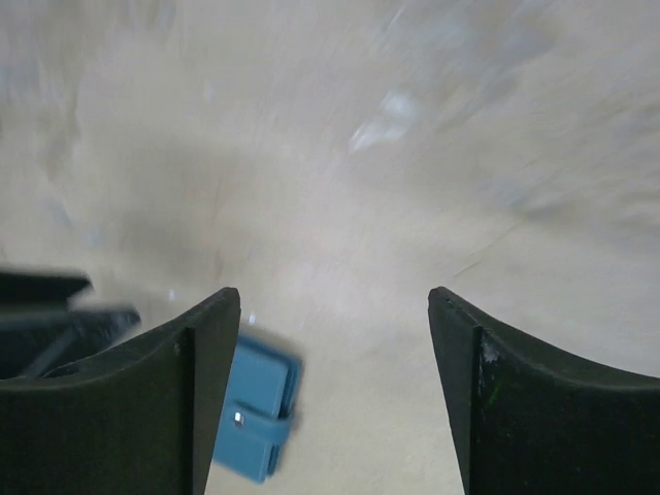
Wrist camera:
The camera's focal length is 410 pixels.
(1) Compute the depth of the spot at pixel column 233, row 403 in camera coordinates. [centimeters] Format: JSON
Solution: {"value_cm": 28.9}
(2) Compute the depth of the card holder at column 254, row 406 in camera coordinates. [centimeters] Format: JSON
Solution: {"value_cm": 28.5}
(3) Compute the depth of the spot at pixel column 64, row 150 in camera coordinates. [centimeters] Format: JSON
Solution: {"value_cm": 32.0}
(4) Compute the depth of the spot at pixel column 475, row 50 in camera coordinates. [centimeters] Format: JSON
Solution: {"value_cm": 20.9}
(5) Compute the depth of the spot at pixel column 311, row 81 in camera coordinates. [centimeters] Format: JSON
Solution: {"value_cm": 24.1}
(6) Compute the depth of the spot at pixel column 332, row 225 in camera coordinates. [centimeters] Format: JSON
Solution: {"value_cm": 25.6}
